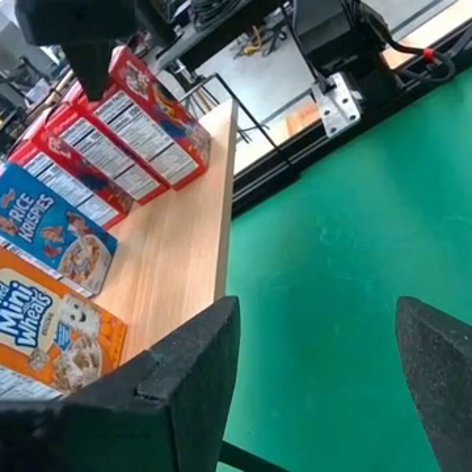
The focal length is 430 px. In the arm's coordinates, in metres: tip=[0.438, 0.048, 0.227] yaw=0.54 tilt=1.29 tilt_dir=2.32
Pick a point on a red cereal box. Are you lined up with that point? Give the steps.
Red cereal box: at (47, 157)
Going straight down, the gripper lands: right of the image
Error right in the image ≈ -0.263 m
Error up in the image ≈ 0.293 m
Image right, in the arm's axes = (cos(yaw), sin(yaw)) = (cos(0.54), sin(0.54)) = (0.858, 0.514)
Image up, in the arm's axes = (-sin(yaw), cos(yaw)) = (-0.514, 0.858)
Move = error right × image right + error up × image up = -0.263 × (0.858, 0.514) + 0.293 × (-0.514, 0.858) = (-0.376, 0.116) m
Goal = tip + move = (0.438, 0.048) + (-0.376, 0.116) = (0.062, 0.164) m
Length of the move = √((-0.376)² + 0.116²) = 0.393 m
Lined up (within 0.02 m)? 0.393 ≥ 0.02, so no
